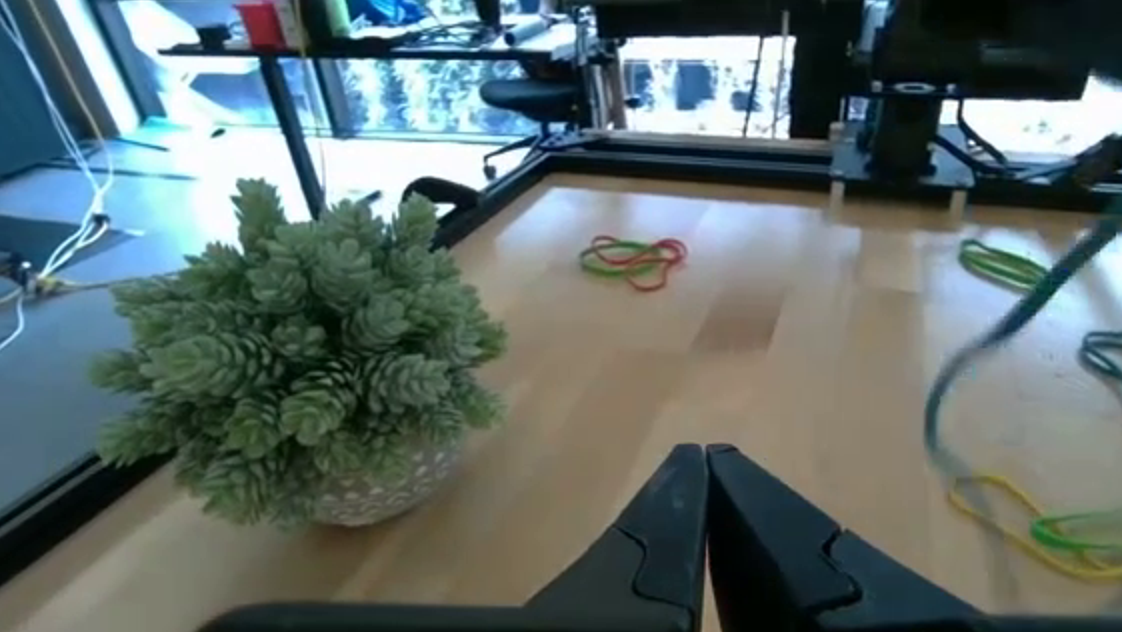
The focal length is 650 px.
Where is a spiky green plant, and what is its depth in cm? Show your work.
Pixel: (315, 337)
Opposite edges: (101, 455), (449, 255)
Size in the image = √((449 − 101)² + (455 − 255)²) = 401 px
True size ≈ 15.1 cm
Distance from the camera = focal length × true size / size in the image = 650 × 15.1 / 401 = 24.5 cm
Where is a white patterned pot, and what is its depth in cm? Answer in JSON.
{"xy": [361, 503], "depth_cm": 27.5}
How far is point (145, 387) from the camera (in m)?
0.223
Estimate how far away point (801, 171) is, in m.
0.636
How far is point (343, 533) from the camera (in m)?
0.298
